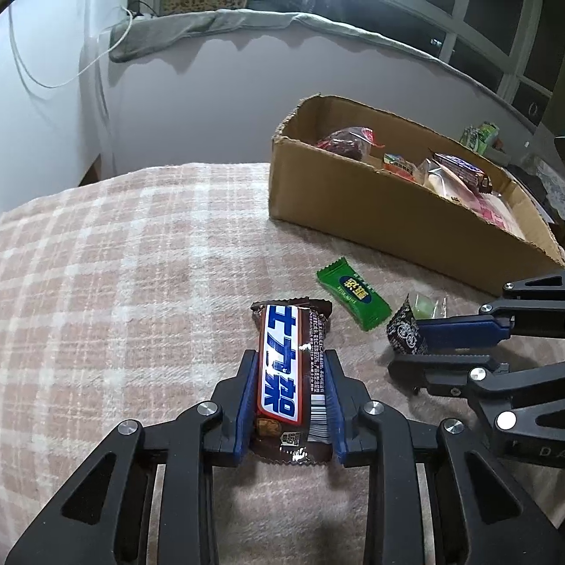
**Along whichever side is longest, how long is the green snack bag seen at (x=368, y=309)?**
4.8 centimeters

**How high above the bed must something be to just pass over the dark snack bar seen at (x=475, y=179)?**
6.4 centimeters

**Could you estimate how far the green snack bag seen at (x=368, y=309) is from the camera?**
15.1 centimeters

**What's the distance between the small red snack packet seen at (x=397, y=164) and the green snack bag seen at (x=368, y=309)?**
17.8 centimeters

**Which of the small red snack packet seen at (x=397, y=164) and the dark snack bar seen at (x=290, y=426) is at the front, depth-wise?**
the dark snack bar

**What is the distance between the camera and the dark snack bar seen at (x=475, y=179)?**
19.0 centimeters

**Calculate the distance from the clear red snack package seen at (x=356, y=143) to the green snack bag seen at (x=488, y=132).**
87.0 centimeters

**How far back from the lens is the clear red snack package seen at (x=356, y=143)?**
18.1 centimeters

